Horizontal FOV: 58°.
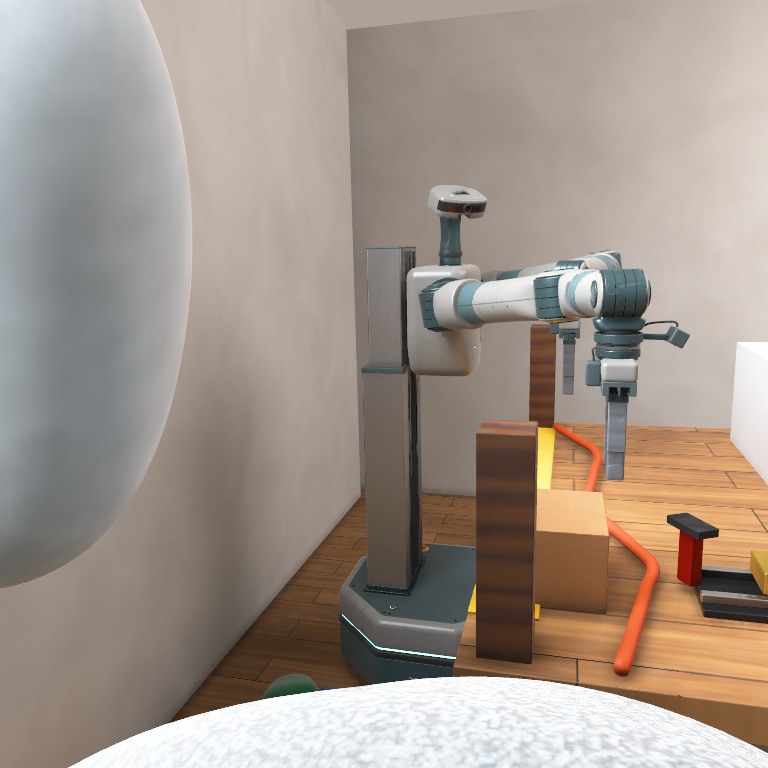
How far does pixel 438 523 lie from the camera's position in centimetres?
324.6

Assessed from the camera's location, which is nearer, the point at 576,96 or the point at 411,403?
the point at 411,403

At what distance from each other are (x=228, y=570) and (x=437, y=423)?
160.5 centimetres

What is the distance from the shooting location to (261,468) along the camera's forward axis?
2.437 metres

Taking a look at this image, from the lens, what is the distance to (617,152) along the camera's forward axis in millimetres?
3118

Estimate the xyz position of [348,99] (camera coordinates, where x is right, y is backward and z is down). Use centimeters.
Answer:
(-17.3, -337.9, -138.3)

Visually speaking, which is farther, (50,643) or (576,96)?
(576,96)

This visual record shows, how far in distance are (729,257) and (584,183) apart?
71.7 cm

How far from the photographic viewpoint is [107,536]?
5.325ft

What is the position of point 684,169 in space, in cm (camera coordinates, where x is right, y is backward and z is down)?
(132.4, -306.2, -94.5)

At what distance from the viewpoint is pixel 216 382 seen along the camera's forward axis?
2108mm

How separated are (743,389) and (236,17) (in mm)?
1837

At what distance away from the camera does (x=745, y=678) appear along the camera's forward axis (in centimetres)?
82.8

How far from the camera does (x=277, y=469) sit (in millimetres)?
2572

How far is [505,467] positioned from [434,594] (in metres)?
1.317

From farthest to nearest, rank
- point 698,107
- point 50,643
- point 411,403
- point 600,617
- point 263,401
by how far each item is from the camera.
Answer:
point 698,107, point 263,401, point 411,403, point 50,643, point 600,617

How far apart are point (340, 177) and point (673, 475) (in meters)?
2.162

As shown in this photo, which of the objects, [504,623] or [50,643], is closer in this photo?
[504,623]

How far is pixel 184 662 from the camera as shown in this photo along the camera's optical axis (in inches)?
77.56

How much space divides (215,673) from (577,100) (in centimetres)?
275.0

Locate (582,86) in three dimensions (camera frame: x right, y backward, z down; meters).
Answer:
(0.887, -3.104, -1.329)

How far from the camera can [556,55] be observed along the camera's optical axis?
310.8cm

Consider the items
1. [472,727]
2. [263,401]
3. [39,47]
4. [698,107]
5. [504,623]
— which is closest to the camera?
[472,727]
